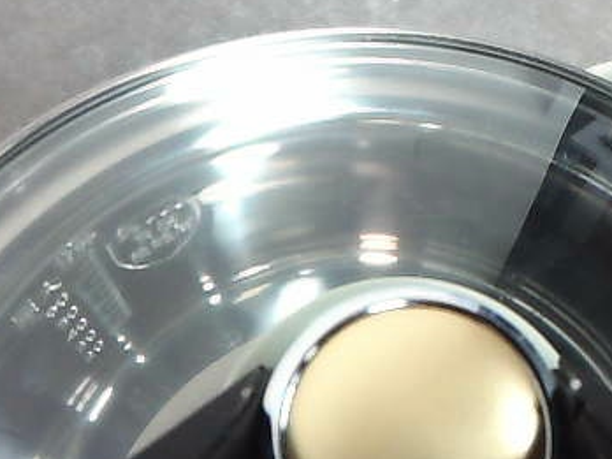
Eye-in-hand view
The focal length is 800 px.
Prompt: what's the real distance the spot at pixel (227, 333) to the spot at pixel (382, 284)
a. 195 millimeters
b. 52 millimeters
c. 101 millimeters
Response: c

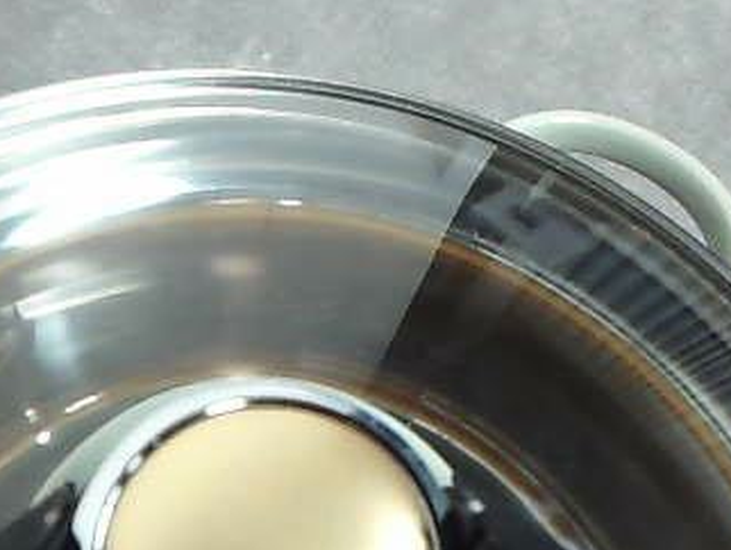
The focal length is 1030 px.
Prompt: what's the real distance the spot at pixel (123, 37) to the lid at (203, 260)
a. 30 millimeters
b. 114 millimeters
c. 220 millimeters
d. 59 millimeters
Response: c

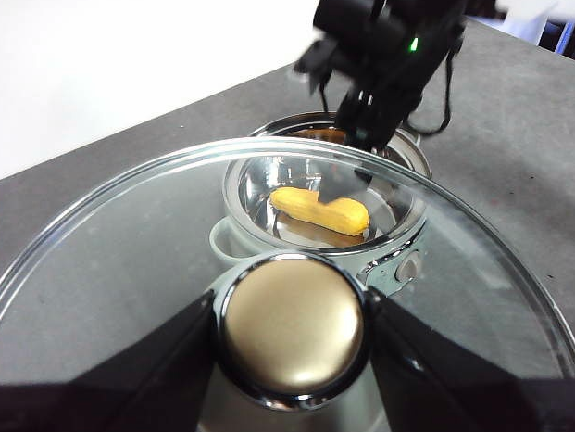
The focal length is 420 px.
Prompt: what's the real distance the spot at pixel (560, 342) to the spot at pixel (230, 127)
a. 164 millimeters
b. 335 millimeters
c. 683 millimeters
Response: c

